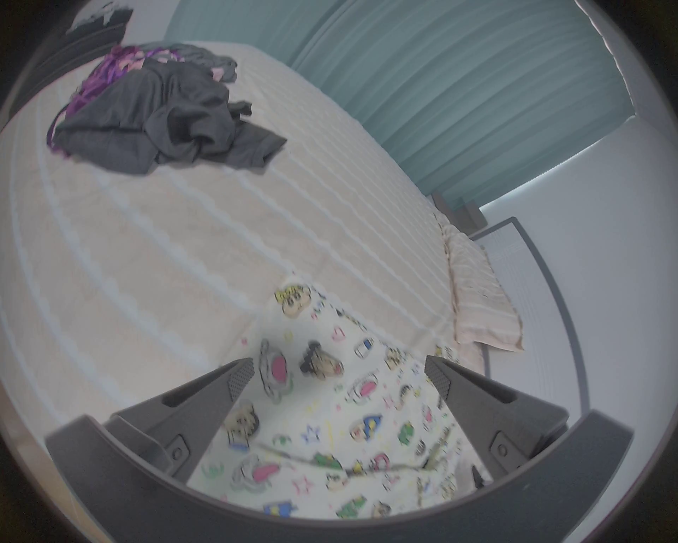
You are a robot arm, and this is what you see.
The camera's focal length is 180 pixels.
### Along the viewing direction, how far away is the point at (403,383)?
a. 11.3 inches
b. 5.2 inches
a

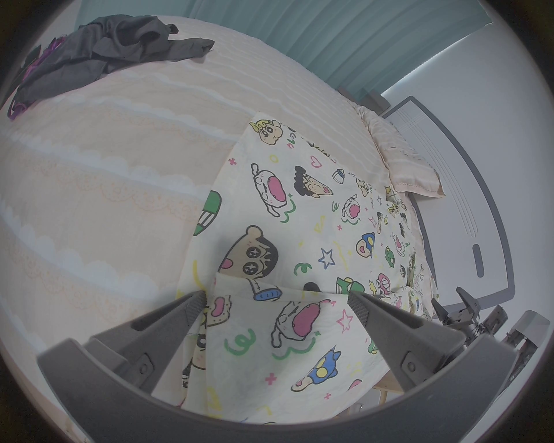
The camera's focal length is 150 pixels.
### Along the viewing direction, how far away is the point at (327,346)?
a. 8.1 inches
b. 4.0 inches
b

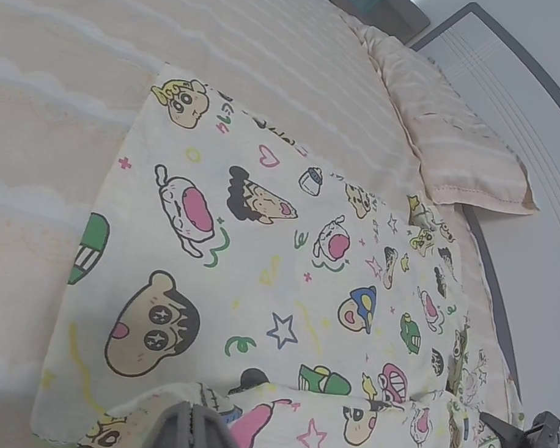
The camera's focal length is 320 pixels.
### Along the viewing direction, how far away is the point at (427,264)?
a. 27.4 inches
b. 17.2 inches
b

